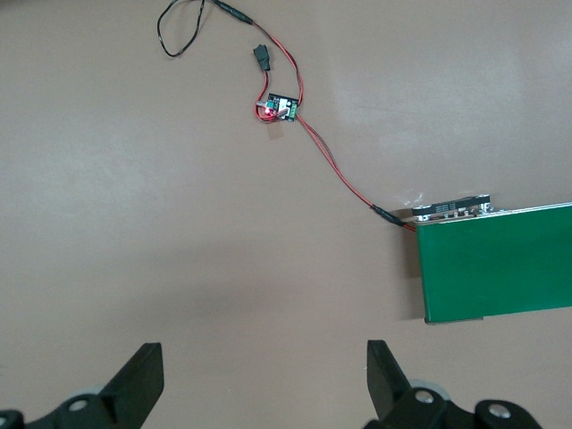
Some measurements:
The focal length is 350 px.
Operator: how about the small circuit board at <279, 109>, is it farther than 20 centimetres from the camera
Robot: Yep.
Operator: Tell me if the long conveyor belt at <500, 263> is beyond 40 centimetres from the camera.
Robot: Yep.
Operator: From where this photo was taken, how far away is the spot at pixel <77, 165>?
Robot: About 59.3 centimetres.
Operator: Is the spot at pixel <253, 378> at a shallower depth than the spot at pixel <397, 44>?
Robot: Nope.
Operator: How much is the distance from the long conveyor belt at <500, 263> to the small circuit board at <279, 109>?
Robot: About 40.3 centimetres.
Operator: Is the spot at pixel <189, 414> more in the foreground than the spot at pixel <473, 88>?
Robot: Nope.
